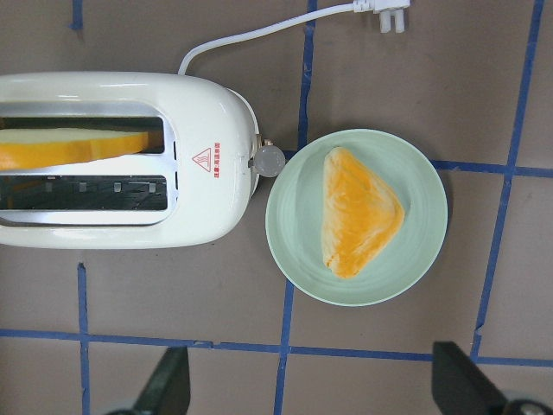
- How far is the toaster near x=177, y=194 from where the fingertips are in meters? Tell me briefly.
- Around 0.174m to the toaster.
- Teleop check — nudging the hand 0.21m forward, would it still be short of the red triangle label? Yes or no?
- No.
- How close are the fingertips to the plate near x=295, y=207, distance-wise in meters? Tell me briefly.
- Something like 0.294m.
- how far to strafe and how far to raise or lower to aim at the red triangle label
Report lengths in meters. Tell me briefly.
- Roughly 0.067m to the left and 0.079m up.
